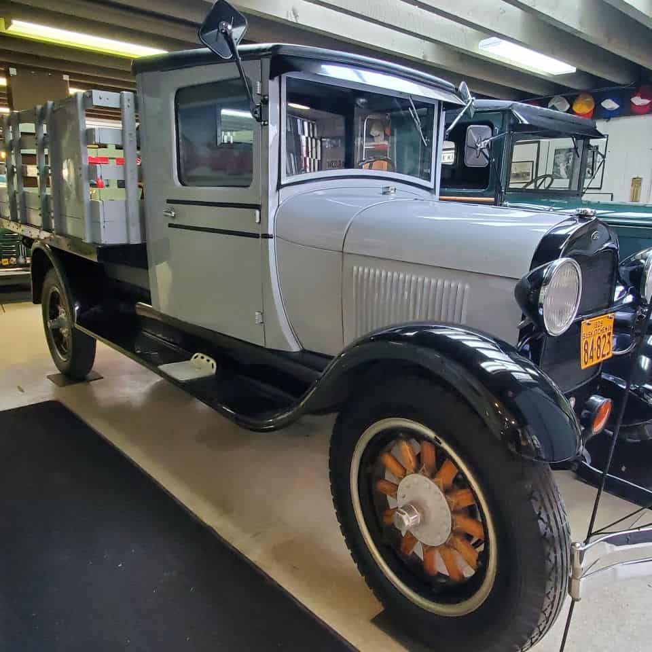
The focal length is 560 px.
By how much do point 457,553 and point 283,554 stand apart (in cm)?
80

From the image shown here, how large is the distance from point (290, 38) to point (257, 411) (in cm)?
556

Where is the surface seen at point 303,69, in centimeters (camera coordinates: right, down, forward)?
(-9, -97, 210)

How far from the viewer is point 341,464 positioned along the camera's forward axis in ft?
5.98

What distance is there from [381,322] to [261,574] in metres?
1.02

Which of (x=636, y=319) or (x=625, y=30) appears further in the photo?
(x=625, y=30)

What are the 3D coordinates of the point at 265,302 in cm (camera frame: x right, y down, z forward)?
(-26, -10, 243)

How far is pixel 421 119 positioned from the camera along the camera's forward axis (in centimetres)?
286

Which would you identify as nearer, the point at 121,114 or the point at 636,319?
the point at 636,319

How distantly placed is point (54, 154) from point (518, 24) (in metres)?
5.05

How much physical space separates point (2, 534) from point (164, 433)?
3.41ft

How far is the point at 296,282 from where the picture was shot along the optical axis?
233 centimetres

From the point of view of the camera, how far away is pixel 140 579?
200 cm

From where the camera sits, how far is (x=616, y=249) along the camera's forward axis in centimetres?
196

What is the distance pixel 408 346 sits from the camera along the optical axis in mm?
1558

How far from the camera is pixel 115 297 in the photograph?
12.0 ft

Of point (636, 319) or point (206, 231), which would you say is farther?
point (206, 231)

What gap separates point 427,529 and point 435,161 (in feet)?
6.61

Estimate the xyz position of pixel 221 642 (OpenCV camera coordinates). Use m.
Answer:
(-0.32, 0.98, 1.73)

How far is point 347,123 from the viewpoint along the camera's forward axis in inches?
102

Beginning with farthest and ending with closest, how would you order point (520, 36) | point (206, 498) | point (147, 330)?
point (520, 36) > point (147, 330) > point (206, 498)

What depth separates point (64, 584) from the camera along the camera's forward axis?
1.97m

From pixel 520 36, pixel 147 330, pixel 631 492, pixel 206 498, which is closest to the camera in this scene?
pixel 631 492
